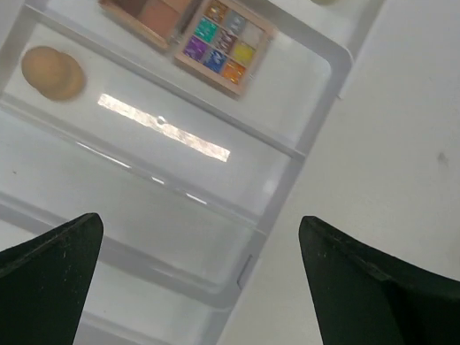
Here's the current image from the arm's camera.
- In image pixel coordinates, with x growing rightward, does the brown eyeshadow palette located at column 153, row 1 have a larger x value than the colourful palette located at column 224, row 39?
- No.
- If the camera image is displayed rotated a half-turn, which side, left or right, would the peach sponge be on relative to the colourful palette located at column 224, row 39?
- Right.
- Suppose the brown eyeshadow palette located at column 153, row 1 is dragged straight away from the peach sponge. Which way does it move in the camera's view, right or left?
- Right.
- If only the right half of the picture were blacked out, would the white slotted tray located at column 155, row 197 be mostly blacked out too?
- No.
